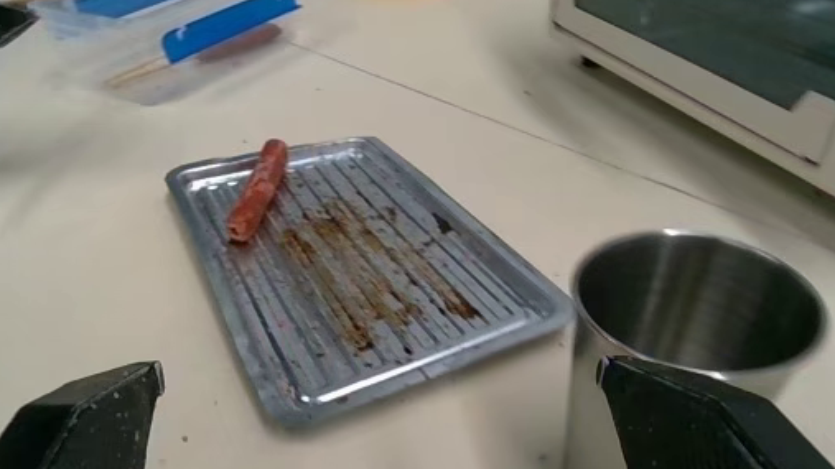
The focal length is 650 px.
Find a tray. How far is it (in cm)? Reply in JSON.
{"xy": [369, 287], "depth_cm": 31.6}
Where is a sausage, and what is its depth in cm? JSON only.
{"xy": [259, 191], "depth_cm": 35.8}
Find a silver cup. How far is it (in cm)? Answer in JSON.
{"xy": [699, 303], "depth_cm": 20.0}
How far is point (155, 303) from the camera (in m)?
0.32
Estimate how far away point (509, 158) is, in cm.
40.9
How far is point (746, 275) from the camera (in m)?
0.19
